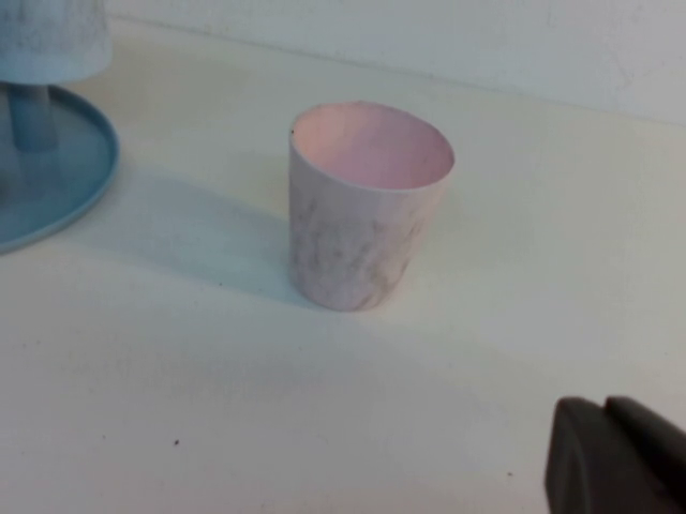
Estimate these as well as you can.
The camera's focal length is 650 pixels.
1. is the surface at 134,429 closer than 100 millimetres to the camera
No.
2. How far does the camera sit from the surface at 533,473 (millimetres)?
271 millimetres.
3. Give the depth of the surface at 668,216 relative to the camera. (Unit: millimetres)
437 millimetres.
